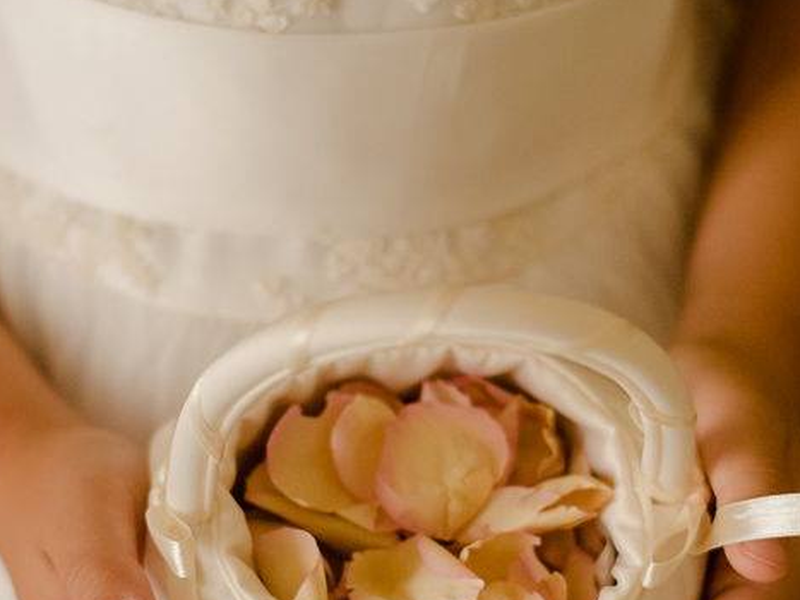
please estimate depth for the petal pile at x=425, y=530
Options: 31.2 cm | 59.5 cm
59.5 cm
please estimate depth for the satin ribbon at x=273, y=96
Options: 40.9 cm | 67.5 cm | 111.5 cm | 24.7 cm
67.5 cm
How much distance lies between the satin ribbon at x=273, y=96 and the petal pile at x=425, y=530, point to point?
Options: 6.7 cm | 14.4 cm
14.4 cm
